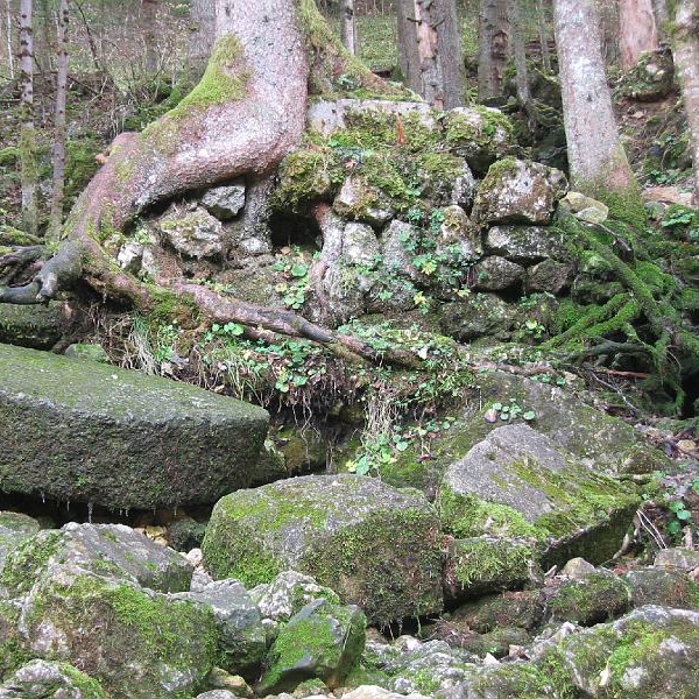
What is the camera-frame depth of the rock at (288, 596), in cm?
316.4
